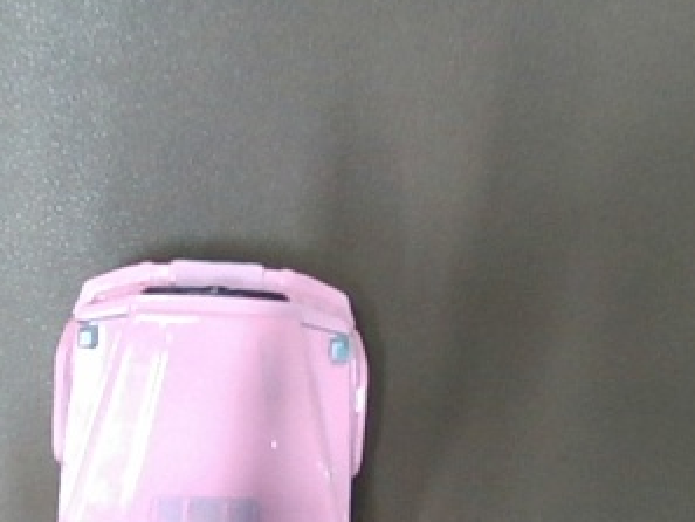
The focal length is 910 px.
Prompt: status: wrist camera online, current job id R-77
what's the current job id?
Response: it's R-77

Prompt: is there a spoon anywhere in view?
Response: no, there's no spoon in view.

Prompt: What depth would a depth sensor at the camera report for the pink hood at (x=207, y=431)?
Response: Approximately 13.2 cm

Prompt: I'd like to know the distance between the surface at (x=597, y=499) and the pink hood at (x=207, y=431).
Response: Approximately 8.1 cm

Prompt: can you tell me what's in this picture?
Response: part of a pink toy car is seen from above, sitting on a plain dark grey surface.

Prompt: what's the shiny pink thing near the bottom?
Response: it looks like the front end of a pink toy car.

